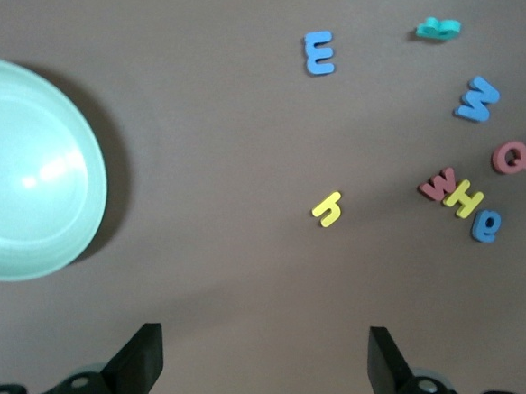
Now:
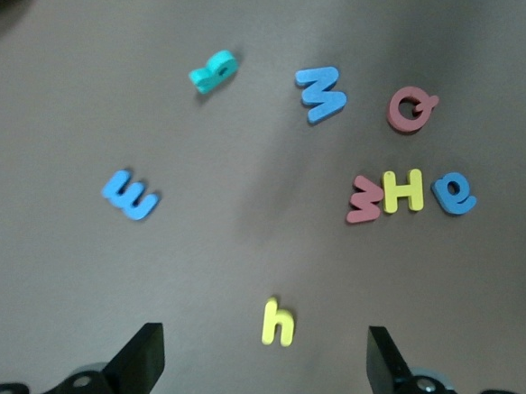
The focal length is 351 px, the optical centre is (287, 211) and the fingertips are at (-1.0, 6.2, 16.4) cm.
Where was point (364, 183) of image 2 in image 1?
[450, 175]
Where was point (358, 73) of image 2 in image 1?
[505, 110]
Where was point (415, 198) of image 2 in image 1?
[466, 209]
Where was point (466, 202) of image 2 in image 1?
[488, 236]
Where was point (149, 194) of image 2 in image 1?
[330, 63]
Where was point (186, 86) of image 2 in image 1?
[415, 19]
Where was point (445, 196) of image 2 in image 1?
[481, 222]
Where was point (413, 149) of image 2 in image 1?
[490, 181]
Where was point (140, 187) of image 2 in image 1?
[329, 53]
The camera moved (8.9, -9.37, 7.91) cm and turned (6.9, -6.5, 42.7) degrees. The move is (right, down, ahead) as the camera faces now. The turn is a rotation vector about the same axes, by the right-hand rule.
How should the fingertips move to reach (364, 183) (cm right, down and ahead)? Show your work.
In image 1: (450, 175)
Lens distortion: small
Corrected for the turn = (450, 175) rotated by (-6.9, 6.5, -42.7) degrees = (437, 95)
Disparity in y = 95 − 183 = -88 px
Pixels from centre = 95 − 211 = -116 px
Depth = (focal length × move down − pixels from centre × move ahead) ÷ disparity = (351 × (-9.37) − (-116) × 7.91) ÷ (-88) = (-3288.87 − (-917.56)) ÷ (-88) = -2371.31 ÷ (-88) = 26.9 cm
Right of the camera = (x − centre x) × depth ÷ focal length = (364 − 287) × 26.9 ÷ 351 = 5.9 cm
Down from the camera = (y − centre y) × depth ÷ focal length = (183 − 211) × 26.9 ÷ 351 = -2.1 cm
Offset = (right, down, depth) − fingertips = (5.9, -2.1, 26.9) − (-1.0, 6.2, 16.4) = (6.9, -8.3, 10.5) cm
Between the fingers? no
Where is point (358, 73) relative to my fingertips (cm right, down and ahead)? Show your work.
In image 1: (505, 110)
Lens distortion: small
Corrected for the turn = (505, 110) rotated by (-6.9, 6.5, -42.7) degrees = (431, 12)
Disparity in x = 431 − 358 = 73 px
Pixels from centre = 431 − 287 = 144 px
Depth = (focal length × move right − pixels from centre × move ahead) ÷ disparity = (351 × 8.9 − 144 × 7.91) ÷ 73 = (3123.9 − 1139.04) ÷ 73 = 1984.86 ÷ 73 = 27.2 cm
Right of the camera = (x − centre x) × depth ÷ focal length = (358 − 287) × 27.2 ÷ 351 = 5.5 cm
Down from the camera = (y − centre y) × depth ÷ focal length = (73 − 211) × 27.2 ÷ 351 = -10.7 cm
Offset = (right, down, depth) − fingertips = (5.5, -10.7, 27.2) − (-1.0, 6.2, 16.4) = (6.5, -16.9, 10.8) cm
Between the fingers? no
